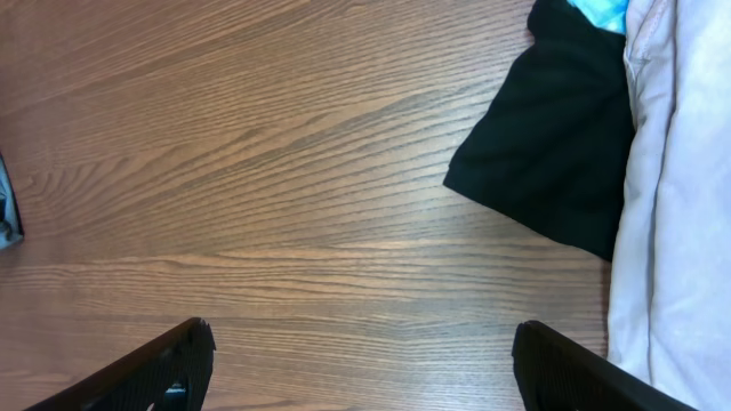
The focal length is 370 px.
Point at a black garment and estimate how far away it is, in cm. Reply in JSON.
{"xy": [539, 163], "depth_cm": 26.3}
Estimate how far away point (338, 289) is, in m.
0.350
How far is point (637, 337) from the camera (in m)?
0.252
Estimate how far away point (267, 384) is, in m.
0.397
